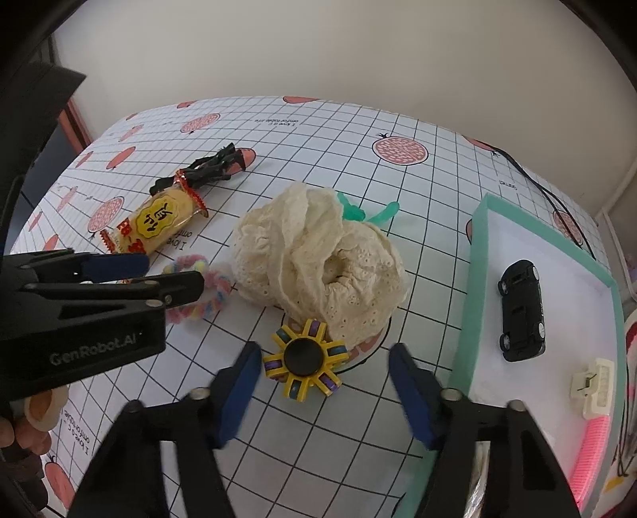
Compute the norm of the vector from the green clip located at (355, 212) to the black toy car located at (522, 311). roughly 5.7 in
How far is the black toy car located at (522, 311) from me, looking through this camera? roughly 4.9 in
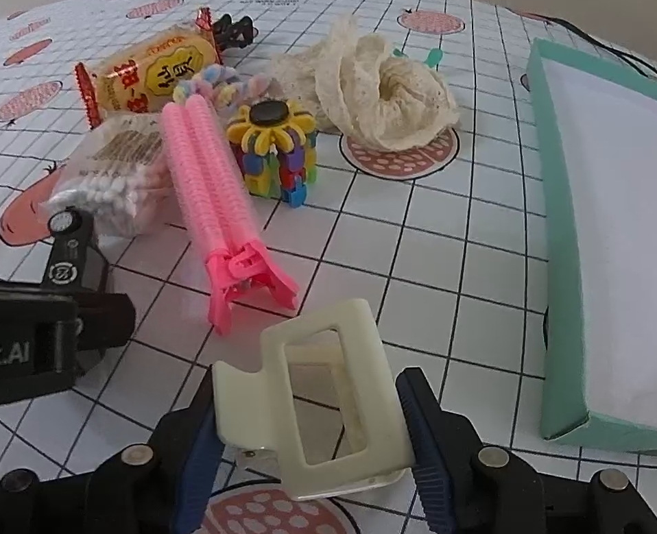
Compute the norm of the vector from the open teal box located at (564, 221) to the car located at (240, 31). roughly 10.8 in
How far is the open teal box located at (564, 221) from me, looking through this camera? roughly 6.3 in
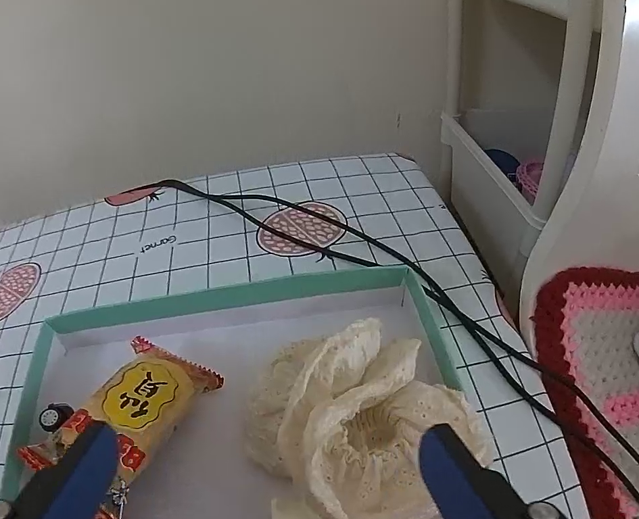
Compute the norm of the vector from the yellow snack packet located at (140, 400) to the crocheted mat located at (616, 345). roughly 11.8 in
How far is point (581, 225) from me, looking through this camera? roughly 9.4 in
